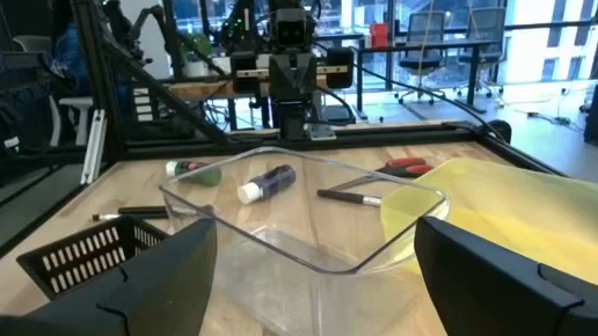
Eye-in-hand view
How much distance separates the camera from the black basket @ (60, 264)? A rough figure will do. 0.37 m
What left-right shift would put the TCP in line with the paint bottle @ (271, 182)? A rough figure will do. 0.04 m to the left
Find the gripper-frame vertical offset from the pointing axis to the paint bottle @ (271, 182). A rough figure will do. 0.15 m down
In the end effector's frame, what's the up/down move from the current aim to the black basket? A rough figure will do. 0.16 m down
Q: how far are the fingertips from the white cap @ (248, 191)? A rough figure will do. 0.43 m
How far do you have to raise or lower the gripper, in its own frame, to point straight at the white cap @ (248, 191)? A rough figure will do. 0.16 m down
